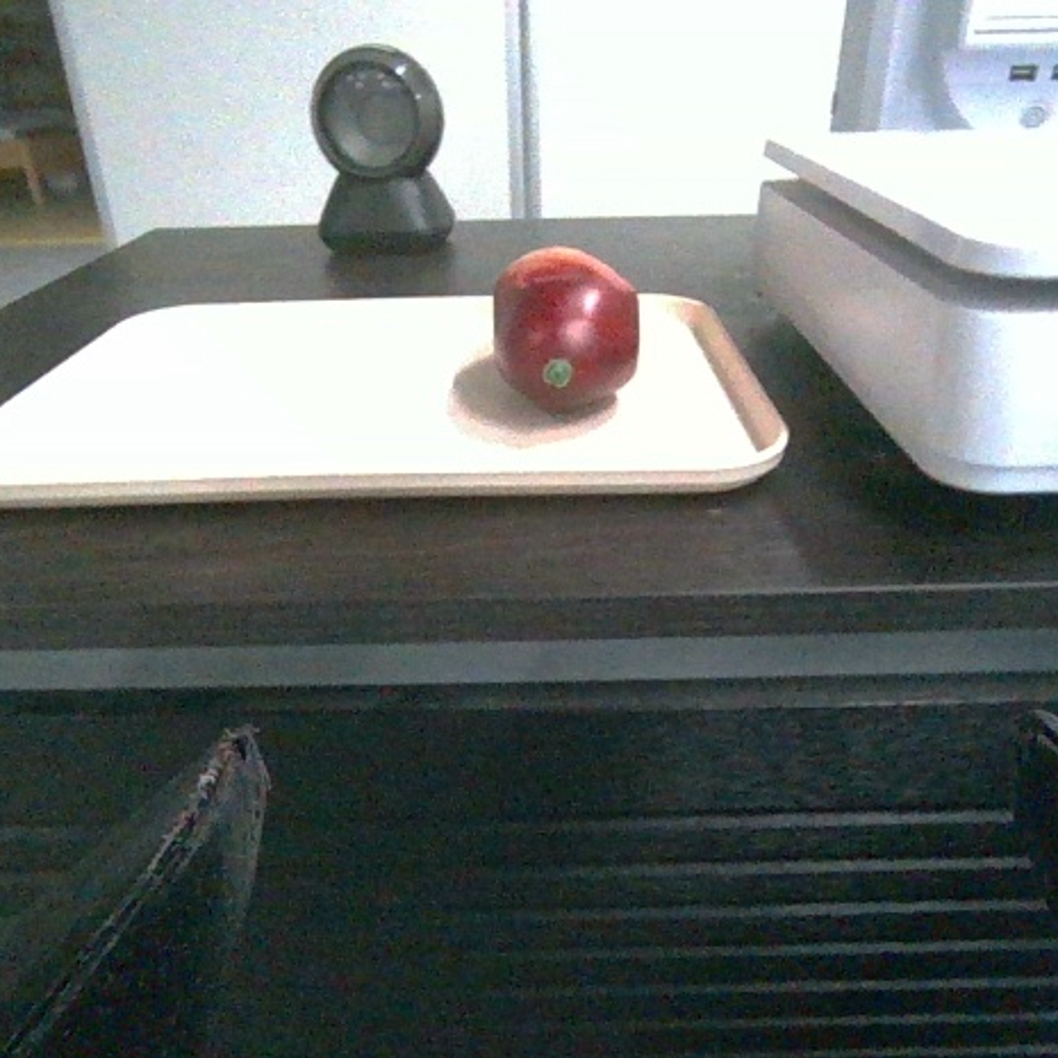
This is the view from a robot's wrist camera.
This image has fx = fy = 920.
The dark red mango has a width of 6 centimetres.
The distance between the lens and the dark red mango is 35 centimetres.
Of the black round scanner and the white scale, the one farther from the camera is the black round scanner.
